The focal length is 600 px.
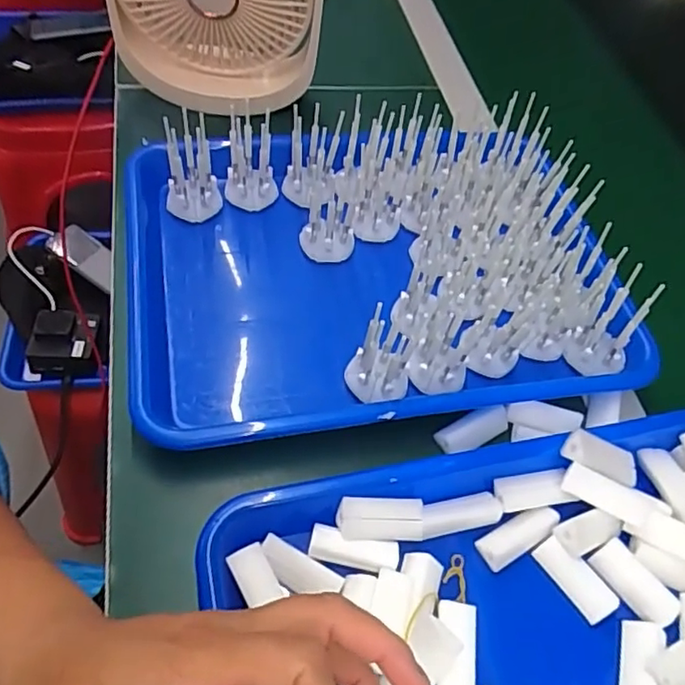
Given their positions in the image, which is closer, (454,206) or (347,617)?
(347,617)

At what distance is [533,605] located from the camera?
316mm

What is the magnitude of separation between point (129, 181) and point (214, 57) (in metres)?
0.149

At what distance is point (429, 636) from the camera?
0.913 feet

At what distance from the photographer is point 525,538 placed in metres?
0.326

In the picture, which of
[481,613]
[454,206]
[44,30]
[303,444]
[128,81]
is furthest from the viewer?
[44,30]

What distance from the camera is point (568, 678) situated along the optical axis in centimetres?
29.8

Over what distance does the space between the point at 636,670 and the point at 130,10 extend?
21.20 inches

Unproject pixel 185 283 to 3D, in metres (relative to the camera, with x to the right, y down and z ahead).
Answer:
(-0.108, -0.040, 0.408)

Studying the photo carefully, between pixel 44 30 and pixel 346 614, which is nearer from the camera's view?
pixel 346 614

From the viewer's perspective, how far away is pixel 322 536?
0.307 m

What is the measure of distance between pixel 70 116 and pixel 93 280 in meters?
0.272

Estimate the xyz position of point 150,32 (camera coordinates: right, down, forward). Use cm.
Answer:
(-15.2, -24.5, 47.2)

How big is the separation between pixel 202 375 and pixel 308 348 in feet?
0.226

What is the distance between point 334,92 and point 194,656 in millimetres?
490

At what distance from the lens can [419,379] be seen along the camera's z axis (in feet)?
1.244

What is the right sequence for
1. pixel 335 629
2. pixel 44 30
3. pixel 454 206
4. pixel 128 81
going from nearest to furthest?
pixel 335 629 → pixel 454 206 → pixel 128 81 → pixel 44 30

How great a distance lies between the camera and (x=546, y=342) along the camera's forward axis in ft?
1.287

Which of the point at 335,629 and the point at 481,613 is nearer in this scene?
the point at 335,629

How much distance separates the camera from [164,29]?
1.540ft

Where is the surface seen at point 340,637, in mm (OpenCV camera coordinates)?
(-1, 108, 219)

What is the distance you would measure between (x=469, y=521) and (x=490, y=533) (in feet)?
0.054

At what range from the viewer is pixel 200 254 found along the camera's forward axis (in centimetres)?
42.4
